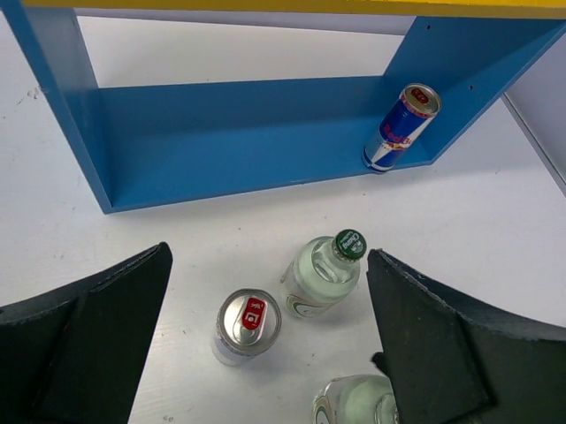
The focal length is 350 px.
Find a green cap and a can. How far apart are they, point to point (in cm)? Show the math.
Green cap: pixel (350, 242), depth: about 28.5 cm
Can: pixel (417, 106), depth: about 42.3 cm
Offset across the image: about 19.1 cm
Depth offset = 42.3 - 28.5 = 13.8 cm
Straight-line distance = sqrt(offset across the image^2 + depth offset^2) = sqrt(19.1^2 + 13.8^2) = 23.6 cm
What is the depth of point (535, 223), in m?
0.575
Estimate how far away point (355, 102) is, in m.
0.597
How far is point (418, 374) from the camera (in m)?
0.094
